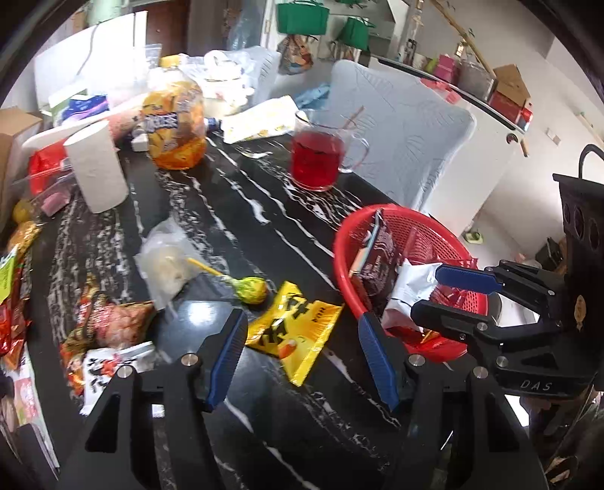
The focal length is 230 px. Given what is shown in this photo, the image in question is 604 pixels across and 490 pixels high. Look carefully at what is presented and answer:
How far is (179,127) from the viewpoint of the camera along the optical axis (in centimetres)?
27.4

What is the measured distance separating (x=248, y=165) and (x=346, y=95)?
16.70 inches

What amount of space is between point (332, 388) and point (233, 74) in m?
0.590

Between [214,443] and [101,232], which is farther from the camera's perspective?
[101,232]

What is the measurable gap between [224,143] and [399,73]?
4.807 feet

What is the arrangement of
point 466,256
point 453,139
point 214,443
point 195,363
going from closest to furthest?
point 195,363, point 214,443, point 466,256, point 453,139

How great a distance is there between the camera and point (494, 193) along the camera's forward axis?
177.5 centimetres

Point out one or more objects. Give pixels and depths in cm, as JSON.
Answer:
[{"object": "glossy black table", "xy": [264, 211], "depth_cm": 30.0}, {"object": "yellow snack packet", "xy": [298, 332], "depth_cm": 17.4}, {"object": "bench", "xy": [234, 211], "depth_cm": 29.2}]

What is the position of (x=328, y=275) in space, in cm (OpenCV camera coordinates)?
(3.1, 2.2, 25.0)

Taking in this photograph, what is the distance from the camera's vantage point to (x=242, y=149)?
1.319 feet

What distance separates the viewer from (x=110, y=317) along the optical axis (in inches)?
5.30

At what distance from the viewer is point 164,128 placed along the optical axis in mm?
271

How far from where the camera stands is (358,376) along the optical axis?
7.26 inches

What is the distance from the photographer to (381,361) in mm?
79

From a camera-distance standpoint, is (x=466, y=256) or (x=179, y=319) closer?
(x=179, y=319)

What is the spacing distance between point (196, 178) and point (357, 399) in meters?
0.366

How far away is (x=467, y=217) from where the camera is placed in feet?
4.329

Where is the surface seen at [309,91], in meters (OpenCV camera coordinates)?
(0.070, -1.256, 1.454)
